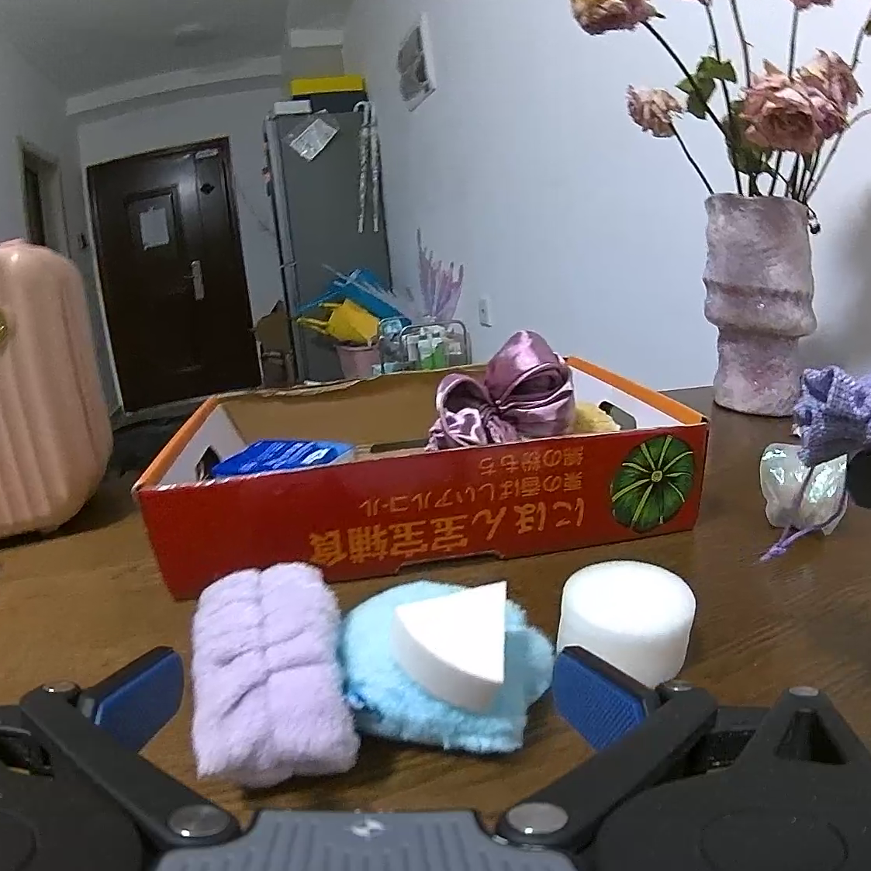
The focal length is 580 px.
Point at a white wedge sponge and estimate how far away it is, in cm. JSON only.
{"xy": [454, 648], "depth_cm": 17.6}
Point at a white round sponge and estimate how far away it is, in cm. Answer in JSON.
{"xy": [623, 623], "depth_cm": 20.4}
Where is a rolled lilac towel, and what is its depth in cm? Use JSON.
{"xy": [268, 662], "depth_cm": 19.6}
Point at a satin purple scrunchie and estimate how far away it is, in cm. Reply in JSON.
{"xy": [501, 399], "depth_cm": 34.2}
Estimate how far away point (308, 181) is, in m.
2.58
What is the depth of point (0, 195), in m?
2.20
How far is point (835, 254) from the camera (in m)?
0.53
